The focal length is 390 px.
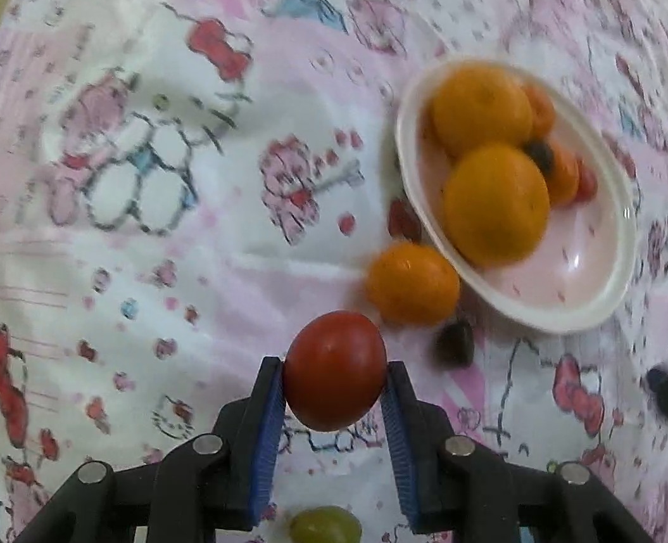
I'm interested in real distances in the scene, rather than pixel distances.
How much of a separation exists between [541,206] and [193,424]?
19.4 cm

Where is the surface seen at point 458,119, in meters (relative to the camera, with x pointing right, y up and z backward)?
(0.070, 0.085, -0.200)

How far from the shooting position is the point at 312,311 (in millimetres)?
183

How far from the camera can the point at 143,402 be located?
144mm

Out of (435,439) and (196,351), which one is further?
(196,351)

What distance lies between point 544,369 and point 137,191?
0.806ft

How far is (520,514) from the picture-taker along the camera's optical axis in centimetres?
6.1

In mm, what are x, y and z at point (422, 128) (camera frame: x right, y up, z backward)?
(52, 84, -216)

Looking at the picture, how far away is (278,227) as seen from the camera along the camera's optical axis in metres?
0.181

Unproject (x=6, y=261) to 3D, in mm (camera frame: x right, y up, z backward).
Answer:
(-168, 5, -148)

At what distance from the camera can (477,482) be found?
2.49 inches

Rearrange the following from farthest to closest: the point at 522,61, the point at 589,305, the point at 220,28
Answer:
the point at 522,61 > the point at 589,305 > the point at 220,28

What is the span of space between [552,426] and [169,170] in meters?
0.256

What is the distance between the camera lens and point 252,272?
175 millimetres

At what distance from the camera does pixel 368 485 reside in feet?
0.558

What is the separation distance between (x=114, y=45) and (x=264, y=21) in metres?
0.091

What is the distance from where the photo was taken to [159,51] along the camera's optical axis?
0.169 m

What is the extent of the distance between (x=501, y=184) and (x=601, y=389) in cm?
16.2

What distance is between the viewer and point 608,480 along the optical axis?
18.8cm

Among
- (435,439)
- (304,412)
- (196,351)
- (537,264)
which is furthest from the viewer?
(537,264)

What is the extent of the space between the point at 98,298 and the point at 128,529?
0.110 m

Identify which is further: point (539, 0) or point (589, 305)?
point (539, 0)

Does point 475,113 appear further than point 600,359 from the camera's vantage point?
No
